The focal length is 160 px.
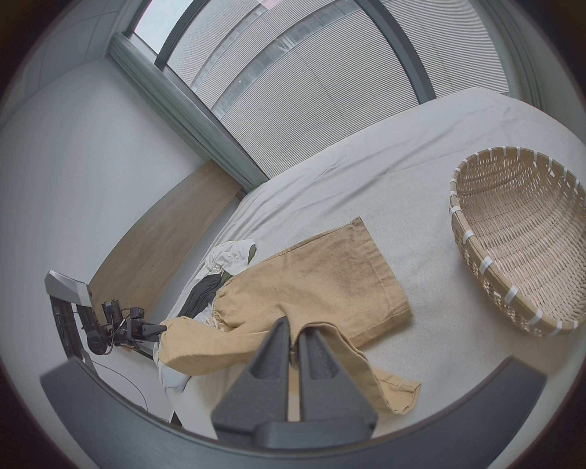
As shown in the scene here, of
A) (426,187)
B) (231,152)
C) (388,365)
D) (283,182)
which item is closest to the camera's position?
(388,365)

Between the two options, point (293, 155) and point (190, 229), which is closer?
point (190, 229)

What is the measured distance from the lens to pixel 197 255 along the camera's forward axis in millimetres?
1016

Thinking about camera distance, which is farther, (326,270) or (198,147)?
(198,147)

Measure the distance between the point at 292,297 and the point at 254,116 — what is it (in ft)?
4.326

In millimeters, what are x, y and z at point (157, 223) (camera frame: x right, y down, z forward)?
(-866, -71, 827)

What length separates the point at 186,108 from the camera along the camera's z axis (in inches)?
34.91

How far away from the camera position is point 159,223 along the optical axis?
840mm

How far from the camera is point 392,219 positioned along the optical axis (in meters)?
0.278

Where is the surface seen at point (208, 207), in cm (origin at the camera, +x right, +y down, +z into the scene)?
(-64.5, -21.4, 113.5)

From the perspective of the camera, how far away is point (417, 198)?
265mm

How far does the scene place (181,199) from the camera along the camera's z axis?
989mm

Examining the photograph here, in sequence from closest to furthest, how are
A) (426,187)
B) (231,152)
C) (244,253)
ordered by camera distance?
(426,187), (244,253), (231,152)

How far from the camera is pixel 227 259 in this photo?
22.96 inches

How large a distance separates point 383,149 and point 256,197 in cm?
85.4

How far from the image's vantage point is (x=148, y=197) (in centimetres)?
86.1

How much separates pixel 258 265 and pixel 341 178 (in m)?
0.397

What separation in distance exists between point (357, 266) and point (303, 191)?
44.6cm

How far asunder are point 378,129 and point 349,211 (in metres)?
0.608

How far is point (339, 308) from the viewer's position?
8.99 inches

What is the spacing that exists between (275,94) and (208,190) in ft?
2.910

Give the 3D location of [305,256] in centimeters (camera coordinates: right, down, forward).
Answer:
(3.3, 5.0, 36.7)
